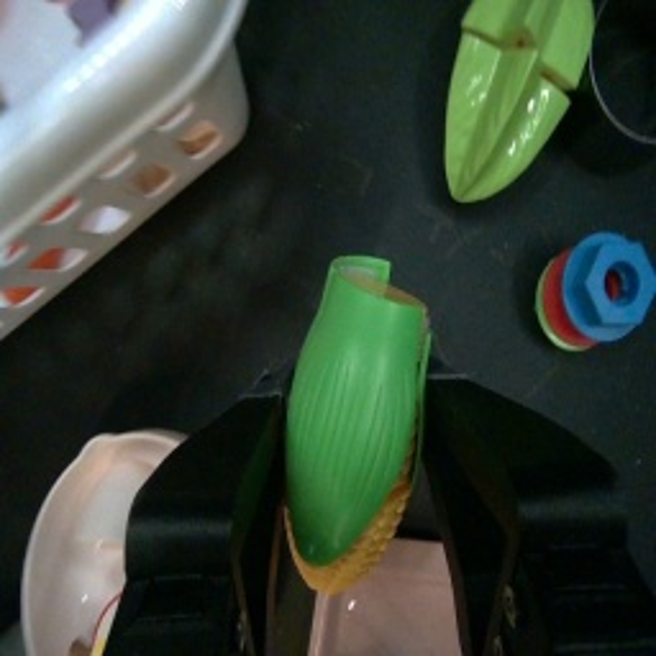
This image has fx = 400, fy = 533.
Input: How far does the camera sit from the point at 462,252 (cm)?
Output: 19.0
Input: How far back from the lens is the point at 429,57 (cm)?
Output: 19.3
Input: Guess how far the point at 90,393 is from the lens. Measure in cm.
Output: 20.3
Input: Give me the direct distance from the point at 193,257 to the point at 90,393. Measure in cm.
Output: 7.4
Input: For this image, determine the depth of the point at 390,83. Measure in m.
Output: 0.195
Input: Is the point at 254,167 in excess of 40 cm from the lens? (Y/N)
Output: N
